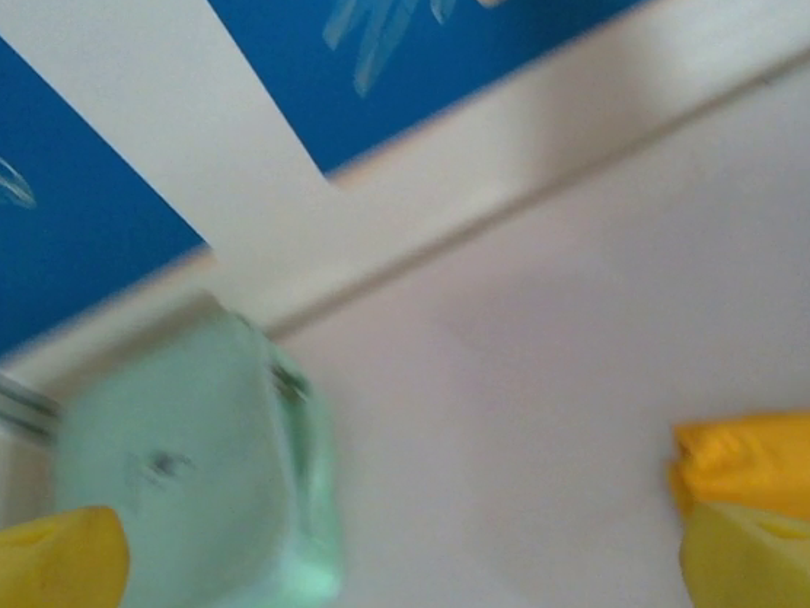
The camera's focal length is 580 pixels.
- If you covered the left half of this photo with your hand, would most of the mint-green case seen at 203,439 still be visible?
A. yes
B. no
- B.
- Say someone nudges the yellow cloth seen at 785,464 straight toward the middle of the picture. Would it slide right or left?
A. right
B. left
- B.
